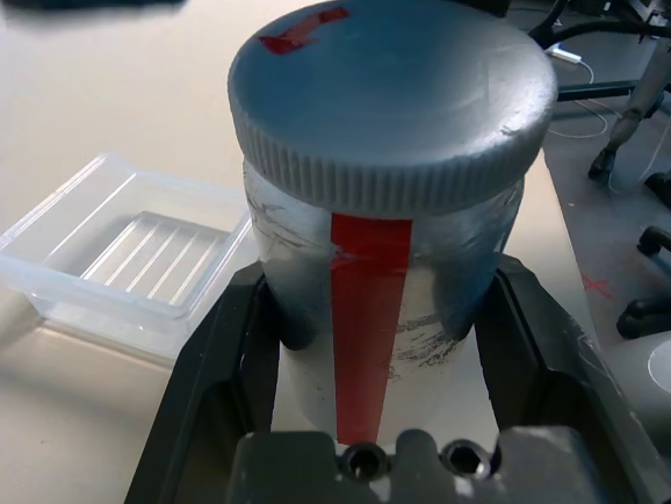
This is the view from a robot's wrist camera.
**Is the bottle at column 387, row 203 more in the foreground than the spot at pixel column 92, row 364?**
Yes

